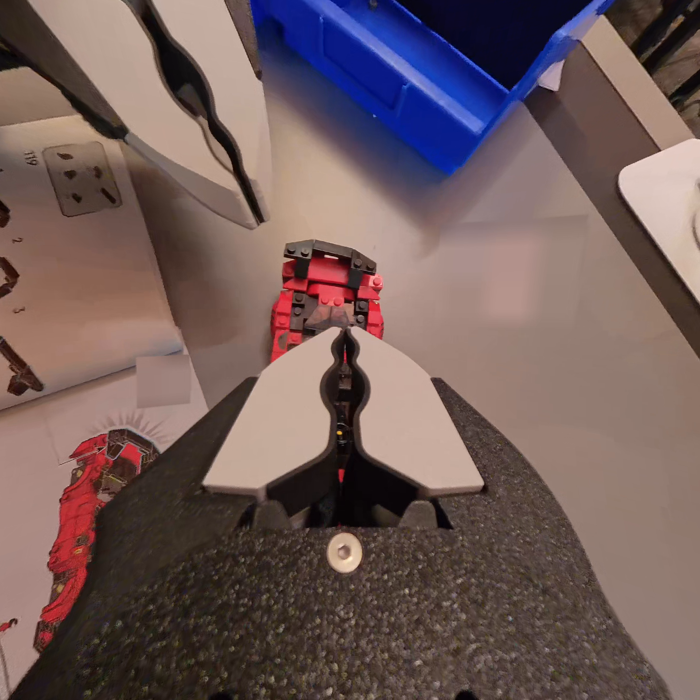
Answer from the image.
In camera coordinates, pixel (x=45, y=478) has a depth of 6.4 inches.
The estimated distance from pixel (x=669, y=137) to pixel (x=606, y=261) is 8.0 inches.
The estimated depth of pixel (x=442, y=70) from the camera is 11.0 inches.
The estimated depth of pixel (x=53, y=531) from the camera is 6.2 inches.
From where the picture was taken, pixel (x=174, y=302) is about 7.7 inches away.
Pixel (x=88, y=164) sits 8.0 inches from the camera.
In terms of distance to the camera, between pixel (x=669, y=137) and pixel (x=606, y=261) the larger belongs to pixel (x=669, y=137).
